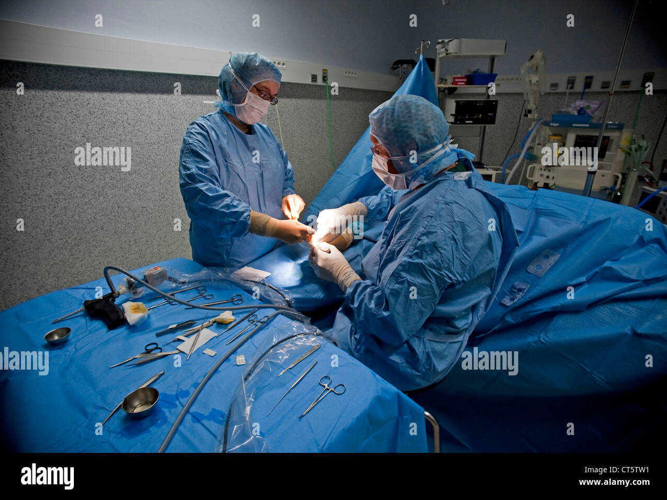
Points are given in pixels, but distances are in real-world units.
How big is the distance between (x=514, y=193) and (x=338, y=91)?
202 cm

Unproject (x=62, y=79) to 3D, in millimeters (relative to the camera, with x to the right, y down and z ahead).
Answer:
(-1242, -780, 1514)

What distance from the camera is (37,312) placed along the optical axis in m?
1.05

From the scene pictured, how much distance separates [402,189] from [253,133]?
85 centimetres

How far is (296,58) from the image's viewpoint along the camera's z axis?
2.57 metres

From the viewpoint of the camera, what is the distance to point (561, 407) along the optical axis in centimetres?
115

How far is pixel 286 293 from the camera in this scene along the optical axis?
4.29 ft

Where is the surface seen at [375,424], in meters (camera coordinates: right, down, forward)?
(0.09, 0.39, 0.74)

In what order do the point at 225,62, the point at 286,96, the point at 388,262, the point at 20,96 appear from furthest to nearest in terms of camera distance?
the point at 286,96 > the point at 225,62 > the point at 20,96 > the point at 388,262

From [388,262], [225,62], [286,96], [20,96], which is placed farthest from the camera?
[286,96]

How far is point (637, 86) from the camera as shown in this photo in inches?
102

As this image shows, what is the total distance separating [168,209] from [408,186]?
158cm

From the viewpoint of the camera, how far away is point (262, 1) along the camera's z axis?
223 centimetres

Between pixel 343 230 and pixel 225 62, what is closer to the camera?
pixel 343 230

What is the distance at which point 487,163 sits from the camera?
362 centimetres

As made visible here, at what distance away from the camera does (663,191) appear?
5.39ft

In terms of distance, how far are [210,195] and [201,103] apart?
1.13 metres

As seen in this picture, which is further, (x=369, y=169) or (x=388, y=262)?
(x=369, y=169)

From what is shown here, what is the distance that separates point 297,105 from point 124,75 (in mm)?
1261

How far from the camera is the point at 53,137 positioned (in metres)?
1.54

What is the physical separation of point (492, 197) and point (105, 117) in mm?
1866

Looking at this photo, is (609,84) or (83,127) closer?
(83,127)

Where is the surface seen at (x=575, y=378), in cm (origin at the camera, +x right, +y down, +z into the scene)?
(80, 43, 109)
